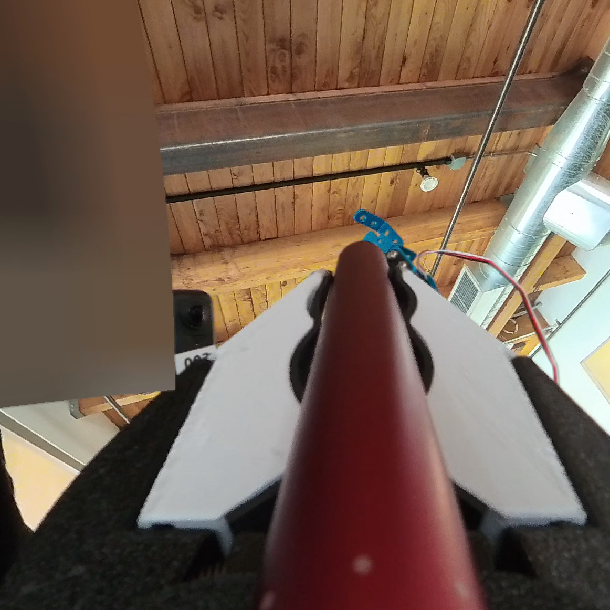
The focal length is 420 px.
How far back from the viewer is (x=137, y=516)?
0.218 ft

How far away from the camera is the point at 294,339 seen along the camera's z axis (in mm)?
100

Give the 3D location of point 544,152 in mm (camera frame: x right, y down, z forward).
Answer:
(1544, -975, 2537)

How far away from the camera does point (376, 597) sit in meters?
0.041

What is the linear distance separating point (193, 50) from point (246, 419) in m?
2.385

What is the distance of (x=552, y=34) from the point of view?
2.447 metres

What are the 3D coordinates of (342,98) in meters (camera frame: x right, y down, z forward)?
(0.224, -1.122, 2.335)

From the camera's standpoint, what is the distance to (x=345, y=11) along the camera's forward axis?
2.090m

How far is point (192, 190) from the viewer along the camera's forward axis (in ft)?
8.882

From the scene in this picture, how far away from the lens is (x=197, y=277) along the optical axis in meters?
2.970

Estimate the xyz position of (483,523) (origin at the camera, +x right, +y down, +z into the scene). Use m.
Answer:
(0.027, 0.033, 0.060)

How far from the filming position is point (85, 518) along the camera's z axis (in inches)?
2.65

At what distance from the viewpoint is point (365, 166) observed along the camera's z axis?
2.890 metres
